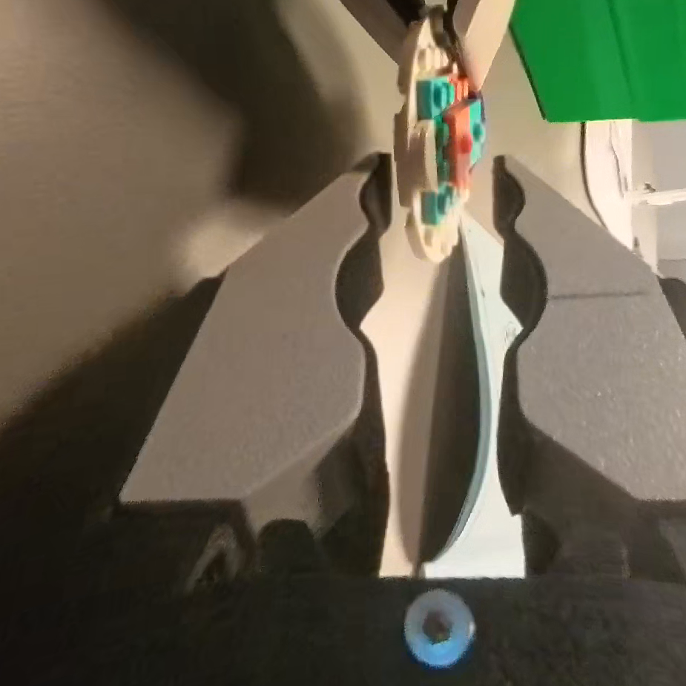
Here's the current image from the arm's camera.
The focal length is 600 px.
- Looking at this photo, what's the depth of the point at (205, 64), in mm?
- 121 millimetres
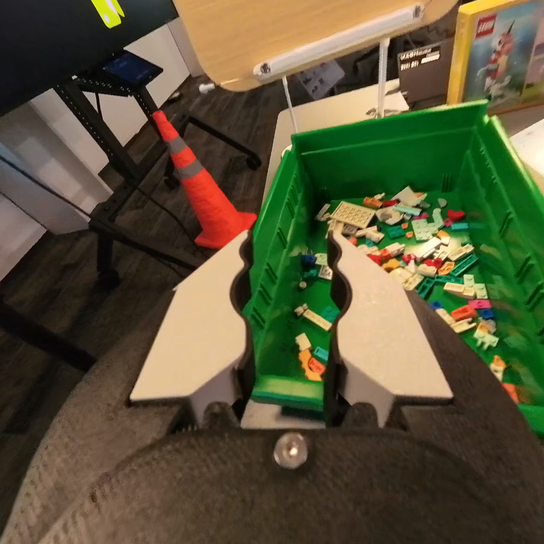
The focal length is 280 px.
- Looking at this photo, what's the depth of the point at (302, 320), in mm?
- 289 millimetres
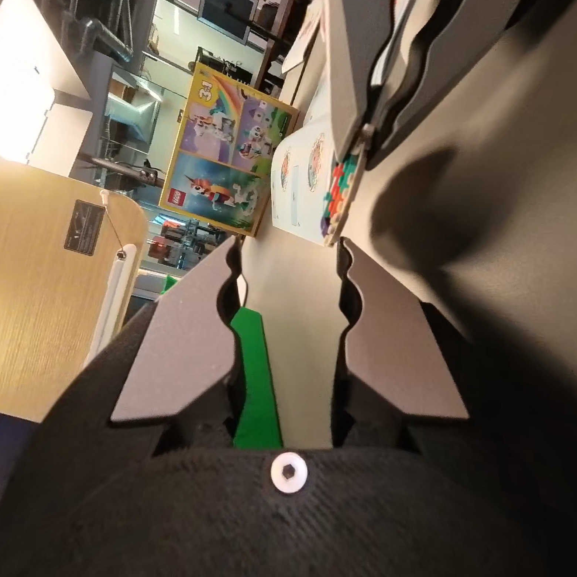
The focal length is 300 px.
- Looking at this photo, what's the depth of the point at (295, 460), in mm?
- 54 millimetres
